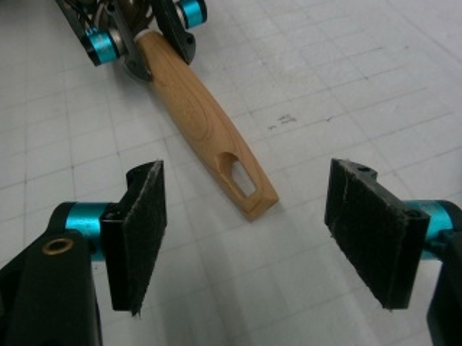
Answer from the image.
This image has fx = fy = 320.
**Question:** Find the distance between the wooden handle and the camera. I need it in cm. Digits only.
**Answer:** 14

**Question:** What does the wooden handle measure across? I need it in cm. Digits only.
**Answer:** 2

